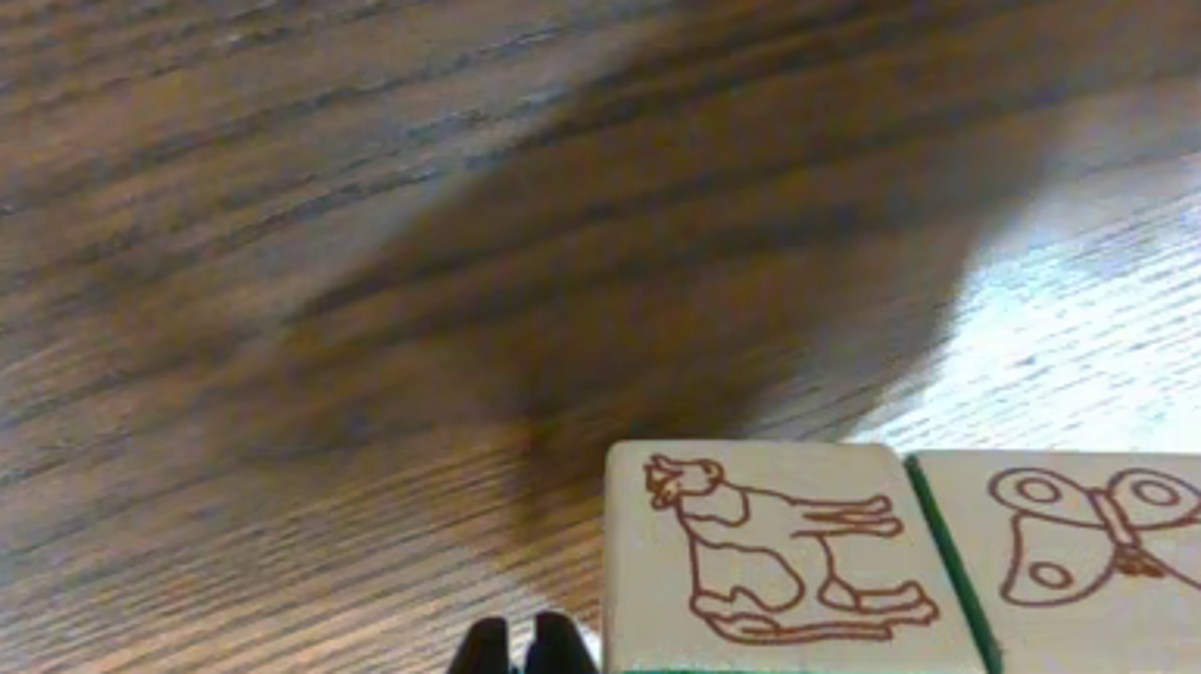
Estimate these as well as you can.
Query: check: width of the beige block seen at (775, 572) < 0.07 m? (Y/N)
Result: Y
